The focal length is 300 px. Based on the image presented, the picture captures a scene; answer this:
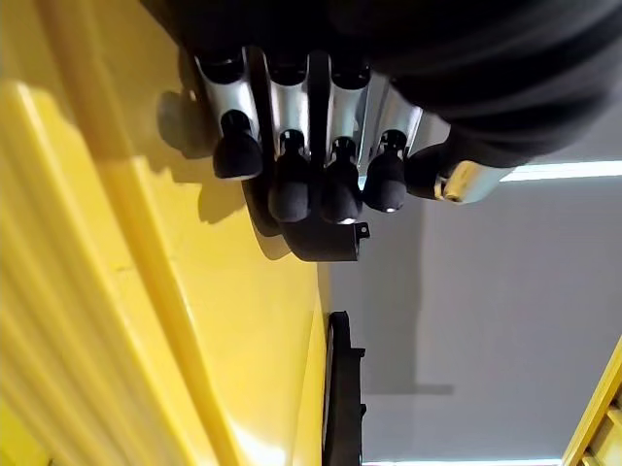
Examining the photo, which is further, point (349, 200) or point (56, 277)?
point (349, 200)

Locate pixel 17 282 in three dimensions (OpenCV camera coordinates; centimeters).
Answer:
(-6.7, 0.7, 6.6)

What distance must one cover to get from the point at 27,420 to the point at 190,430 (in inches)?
1.69

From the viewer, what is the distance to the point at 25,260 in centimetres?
6.3

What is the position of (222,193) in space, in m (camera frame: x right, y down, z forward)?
(-0.031, -0.018, 0.096)

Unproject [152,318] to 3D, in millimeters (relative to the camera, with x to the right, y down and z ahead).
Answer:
(-43, 18, 77)

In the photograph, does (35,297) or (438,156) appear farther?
(438,156)

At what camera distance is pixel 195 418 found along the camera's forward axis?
0.301 ft

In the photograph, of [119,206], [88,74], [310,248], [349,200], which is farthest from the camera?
[310,248]

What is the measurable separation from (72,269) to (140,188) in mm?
23

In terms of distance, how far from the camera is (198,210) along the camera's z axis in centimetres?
8.3

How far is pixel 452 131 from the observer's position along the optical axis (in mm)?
79

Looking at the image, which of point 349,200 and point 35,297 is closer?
point 35,297

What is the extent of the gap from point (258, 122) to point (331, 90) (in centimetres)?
2.4

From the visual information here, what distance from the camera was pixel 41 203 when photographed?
0.06 m

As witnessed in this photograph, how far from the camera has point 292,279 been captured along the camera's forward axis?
201mm

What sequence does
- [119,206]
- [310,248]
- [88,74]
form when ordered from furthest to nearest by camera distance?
[310,248] → [119,206] → [88,74]

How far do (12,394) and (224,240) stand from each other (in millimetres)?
68

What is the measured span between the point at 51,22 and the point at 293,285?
17.4 cm

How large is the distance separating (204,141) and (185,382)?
0.07m

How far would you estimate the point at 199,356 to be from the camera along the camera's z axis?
3.58 inches

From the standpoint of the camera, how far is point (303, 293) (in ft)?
0.79

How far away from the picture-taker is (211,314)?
95 millimetres
